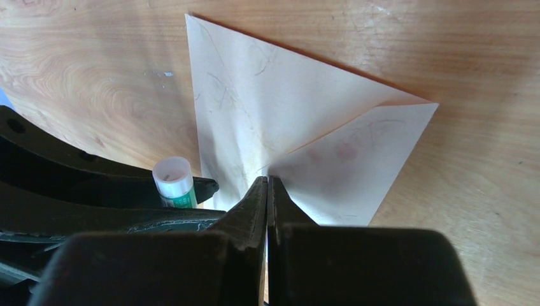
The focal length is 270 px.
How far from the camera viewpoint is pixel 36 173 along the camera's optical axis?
0.125 m

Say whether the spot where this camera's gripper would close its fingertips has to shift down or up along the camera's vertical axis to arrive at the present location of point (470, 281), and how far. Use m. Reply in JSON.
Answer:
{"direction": "down", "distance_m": 0.035}

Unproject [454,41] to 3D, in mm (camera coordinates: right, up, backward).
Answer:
(51, 30, -74)

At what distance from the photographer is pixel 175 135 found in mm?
194

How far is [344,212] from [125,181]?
117mm

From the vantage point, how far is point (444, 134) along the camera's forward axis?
8.8 cm

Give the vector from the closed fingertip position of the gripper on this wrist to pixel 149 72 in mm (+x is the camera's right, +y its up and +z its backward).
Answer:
(-68, 68, -23)

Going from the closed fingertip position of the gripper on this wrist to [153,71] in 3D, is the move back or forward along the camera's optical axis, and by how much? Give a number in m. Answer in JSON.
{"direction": "forward", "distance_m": 0.020}

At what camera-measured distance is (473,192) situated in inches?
3.60

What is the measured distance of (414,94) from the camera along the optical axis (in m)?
0.087

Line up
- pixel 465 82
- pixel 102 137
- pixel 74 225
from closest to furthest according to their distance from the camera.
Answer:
pixel 465 82, pixel 74 225, pixel 102 137

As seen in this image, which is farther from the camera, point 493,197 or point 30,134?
point 30,134

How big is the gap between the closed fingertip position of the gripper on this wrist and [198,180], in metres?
0.047

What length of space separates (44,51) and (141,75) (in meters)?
0.168

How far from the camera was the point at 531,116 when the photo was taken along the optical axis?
0.073m

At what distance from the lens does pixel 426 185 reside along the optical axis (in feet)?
0.330

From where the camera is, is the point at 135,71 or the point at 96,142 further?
the point at 96,142

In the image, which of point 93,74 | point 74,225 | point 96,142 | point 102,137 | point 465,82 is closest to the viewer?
point 465,82

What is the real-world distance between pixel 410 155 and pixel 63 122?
0.410m

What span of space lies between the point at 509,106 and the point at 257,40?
86 mm

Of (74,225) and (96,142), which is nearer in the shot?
(74,225)

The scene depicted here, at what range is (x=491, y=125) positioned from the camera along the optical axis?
0.259 feet

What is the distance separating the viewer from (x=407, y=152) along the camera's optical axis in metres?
0.098

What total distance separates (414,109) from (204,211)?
0.399 ft

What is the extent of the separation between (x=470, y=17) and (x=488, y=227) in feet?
0.232

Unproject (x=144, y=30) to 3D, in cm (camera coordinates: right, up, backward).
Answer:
(-6.9, 6.8, -15.4)

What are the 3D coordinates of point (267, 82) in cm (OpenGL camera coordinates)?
(0.0, 3.0, -11.9)
